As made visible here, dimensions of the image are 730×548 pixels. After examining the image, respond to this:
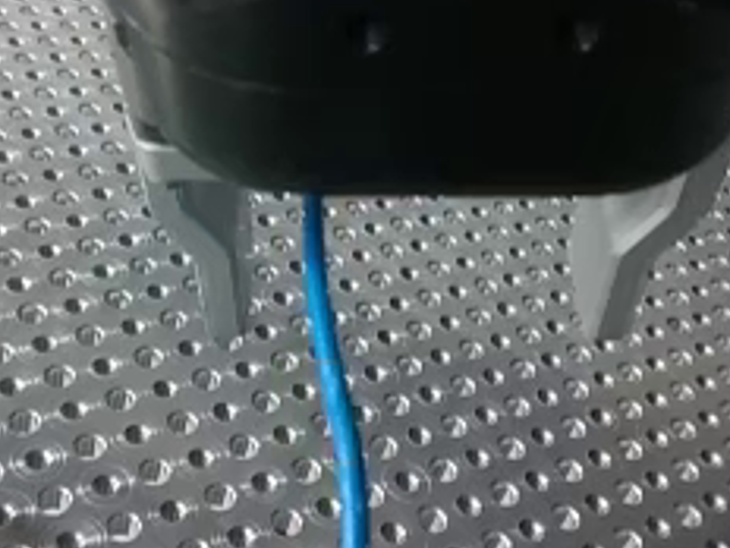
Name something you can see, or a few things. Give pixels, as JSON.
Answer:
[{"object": "thin blue cable", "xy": [347, 451]}]

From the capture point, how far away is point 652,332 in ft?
1.29

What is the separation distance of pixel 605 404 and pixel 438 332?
0.212 ft

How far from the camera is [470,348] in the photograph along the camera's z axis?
355 millimetres

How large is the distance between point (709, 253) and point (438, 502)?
22.1 cm

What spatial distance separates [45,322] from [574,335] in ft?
0.64

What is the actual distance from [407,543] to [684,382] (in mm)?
147

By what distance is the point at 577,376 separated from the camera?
14.02 inches

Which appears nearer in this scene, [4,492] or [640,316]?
[4,492]

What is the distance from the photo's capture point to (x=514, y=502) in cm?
30.3

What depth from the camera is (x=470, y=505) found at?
0.980ft

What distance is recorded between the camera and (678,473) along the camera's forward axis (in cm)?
33.1

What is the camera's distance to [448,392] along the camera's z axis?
331 millimetres

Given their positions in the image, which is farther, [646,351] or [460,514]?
[646,351]

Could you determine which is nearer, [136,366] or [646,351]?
[136,366]

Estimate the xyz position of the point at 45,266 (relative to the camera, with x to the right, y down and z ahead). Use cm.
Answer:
(-10.9, -0.3, 32.5)

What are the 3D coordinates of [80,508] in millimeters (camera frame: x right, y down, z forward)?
(-77, 63, 258)

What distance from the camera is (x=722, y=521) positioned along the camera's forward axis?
0.32 meters
